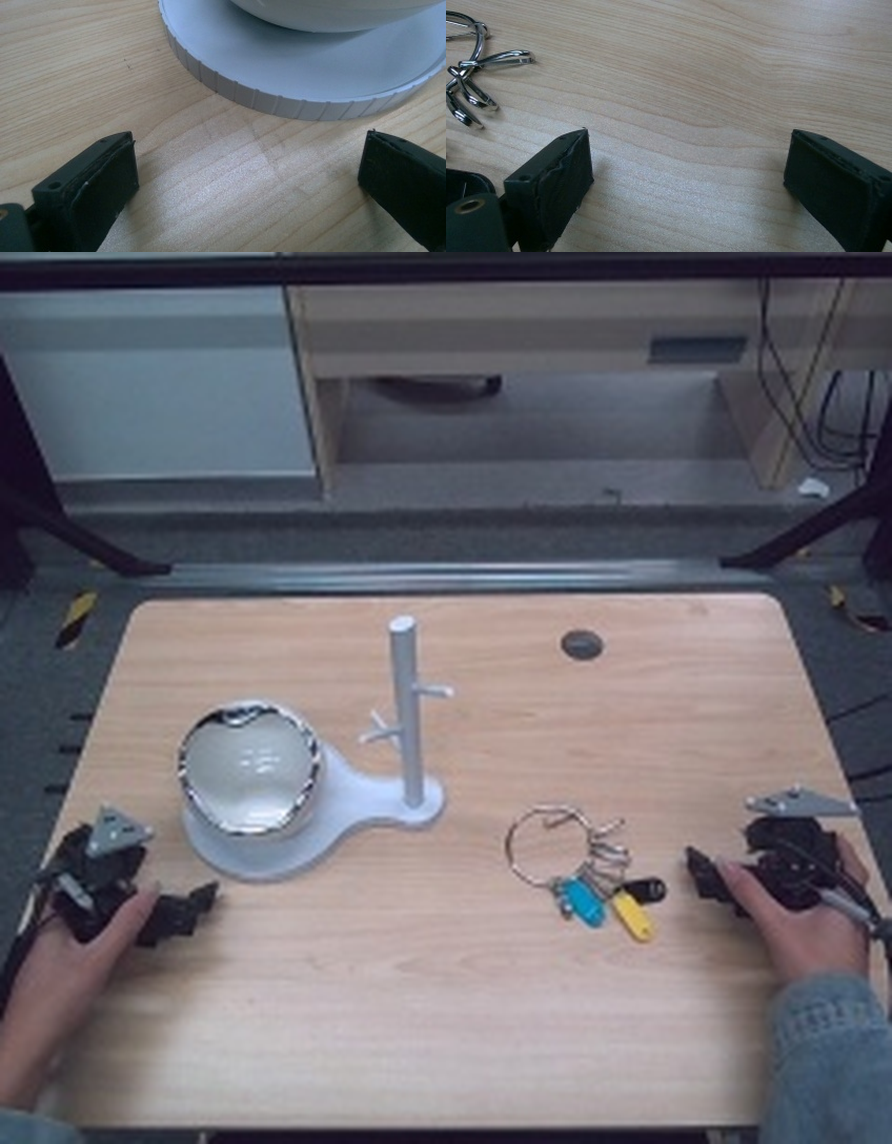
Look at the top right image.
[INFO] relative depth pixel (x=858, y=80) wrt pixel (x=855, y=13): -2.6 cm
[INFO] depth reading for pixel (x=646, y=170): 10.3 cm
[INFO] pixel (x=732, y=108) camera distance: 11.8 cm
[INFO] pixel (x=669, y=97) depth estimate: 12.1 cm
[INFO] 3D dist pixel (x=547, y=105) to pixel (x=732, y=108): 9.6 cm
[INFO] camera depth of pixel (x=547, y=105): 11.8 cm
